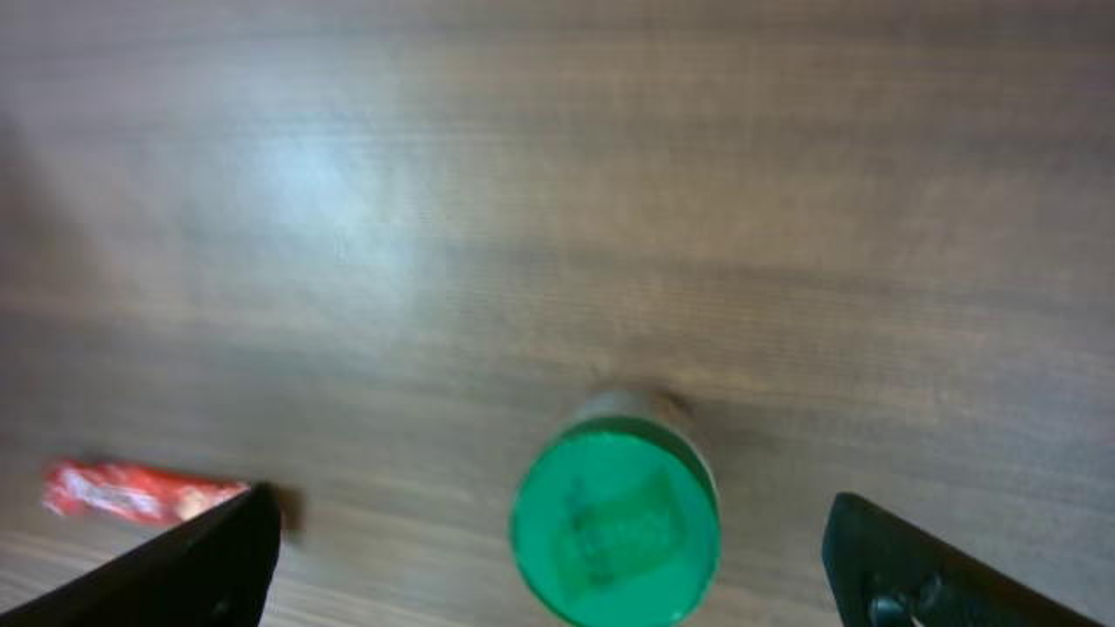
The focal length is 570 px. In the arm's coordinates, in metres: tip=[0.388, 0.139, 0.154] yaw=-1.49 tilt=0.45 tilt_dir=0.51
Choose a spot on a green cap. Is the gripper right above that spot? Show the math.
Green cap: pixel (614, 516)
Going straight down, the gripper lands at: (598, 433)
Error right in the image ≈ 0.004 m
Error up in the image ≈ -0.023 m
Image right, in the arm's axes = (cos(yaw), sin(yaw)) = (cos(-1.49), sin(-1.49)) = (0.081, -0.997)
Image up, in the arm's axes = (-sin(yaw), cos(yaw)) = (0.997, 0.081)
Move = error right × image right + error up × image up = 0.004 × (0.081, -0.997) + (-0.023) × (0.997, 0.081) = (-0.023, -0.006) m
Goal = tip + move = (0.388, 0.139) + (-0.023, -0.006) = (0.365, 0.133) m
Distance to move = √((-0.023)² + (-0.006)²) = 0.024 m
Lined up (within 0.02 m)? 0.024 ≥ 0.02, so no
